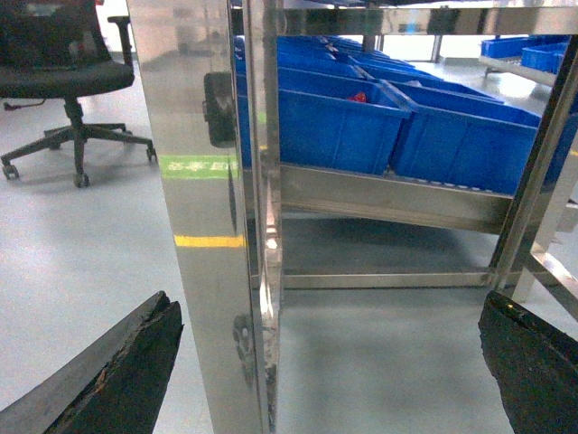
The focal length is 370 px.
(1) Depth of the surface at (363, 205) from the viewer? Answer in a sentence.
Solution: Measured from the camera, the surface at (363, 205) is 86.2 centimeters away.
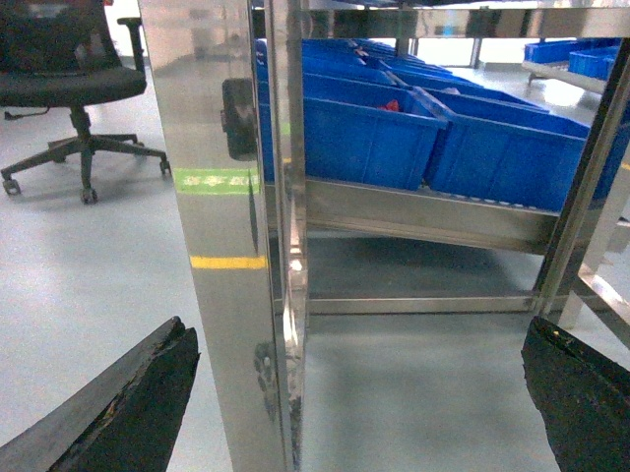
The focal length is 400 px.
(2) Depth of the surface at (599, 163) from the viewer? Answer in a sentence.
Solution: Measured from the camera, the surface at (599, 163) is 71.5 centimeters away.
